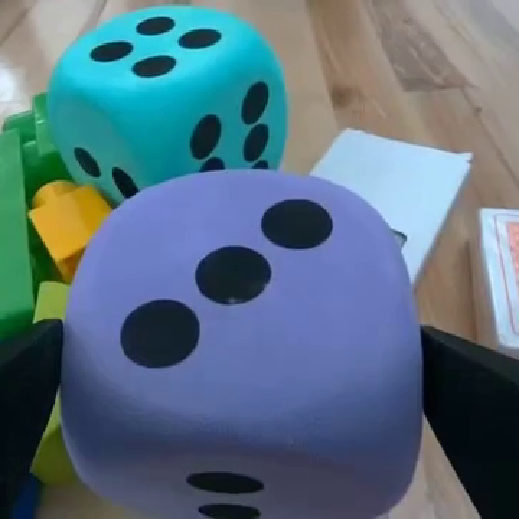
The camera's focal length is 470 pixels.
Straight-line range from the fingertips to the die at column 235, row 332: 1.9cm.
